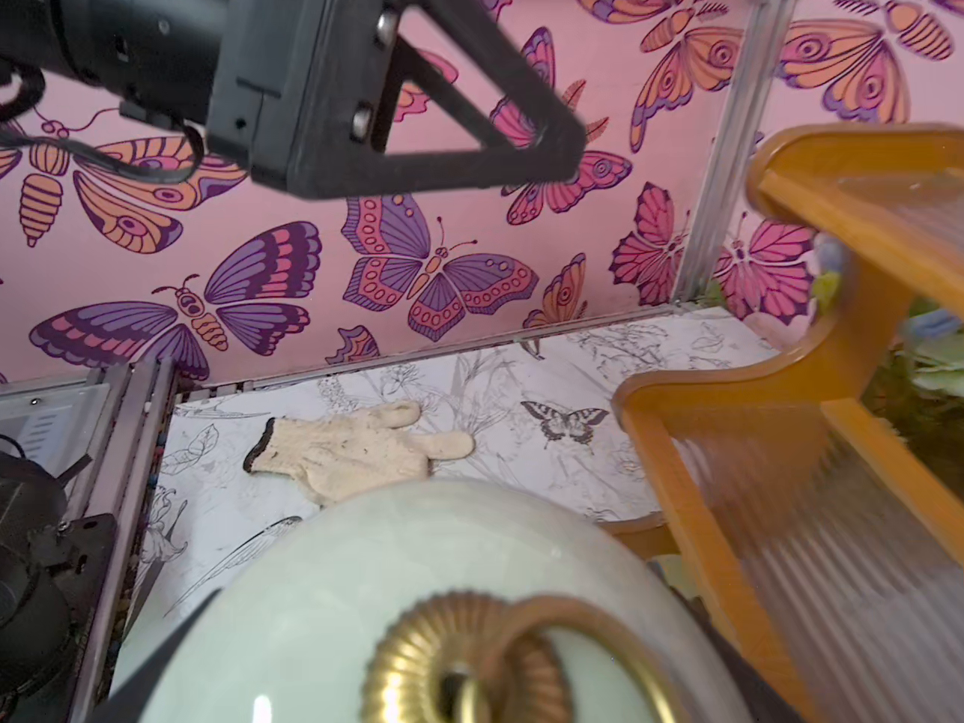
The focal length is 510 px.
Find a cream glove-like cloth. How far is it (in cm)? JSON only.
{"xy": [346, 453], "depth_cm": 48.1}
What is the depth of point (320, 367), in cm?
67.3
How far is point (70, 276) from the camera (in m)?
0.529
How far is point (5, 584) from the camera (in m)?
0.263
